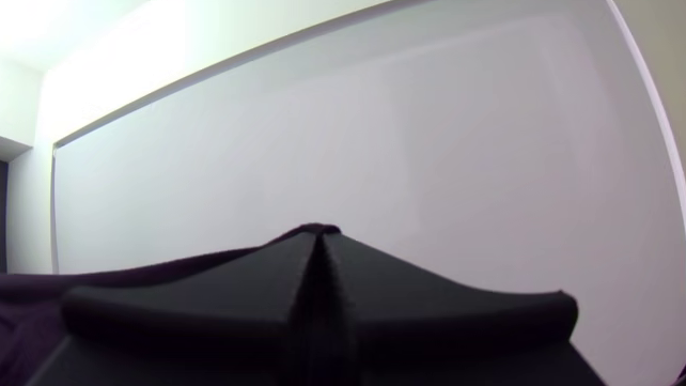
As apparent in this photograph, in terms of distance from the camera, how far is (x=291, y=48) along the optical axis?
83.3 cm

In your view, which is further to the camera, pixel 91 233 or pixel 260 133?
pixel 91 233

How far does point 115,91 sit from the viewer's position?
99.6 cm

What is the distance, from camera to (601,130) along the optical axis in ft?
2.034

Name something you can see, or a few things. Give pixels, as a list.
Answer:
- shirt [21, 317]

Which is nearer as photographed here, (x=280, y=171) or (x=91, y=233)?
(x=280, y=171)

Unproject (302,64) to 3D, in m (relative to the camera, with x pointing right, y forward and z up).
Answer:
(-0.093, 0.818, 0.299)

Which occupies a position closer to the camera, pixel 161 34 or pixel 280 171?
pixel 280 171

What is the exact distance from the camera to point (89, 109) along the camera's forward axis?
1.034 m

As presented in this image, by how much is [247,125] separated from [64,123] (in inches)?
33.77

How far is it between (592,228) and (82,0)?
1688 millimetres

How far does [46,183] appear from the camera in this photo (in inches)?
42.14

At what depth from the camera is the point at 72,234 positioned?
39.31 inches

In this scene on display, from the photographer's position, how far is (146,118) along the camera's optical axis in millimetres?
943

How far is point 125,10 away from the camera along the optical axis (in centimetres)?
104.9

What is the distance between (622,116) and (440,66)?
1.405 feet

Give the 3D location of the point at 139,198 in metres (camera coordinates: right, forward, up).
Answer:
(-0.567, 0.918, -0.030)

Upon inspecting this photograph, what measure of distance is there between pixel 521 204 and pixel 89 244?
3.948 ft
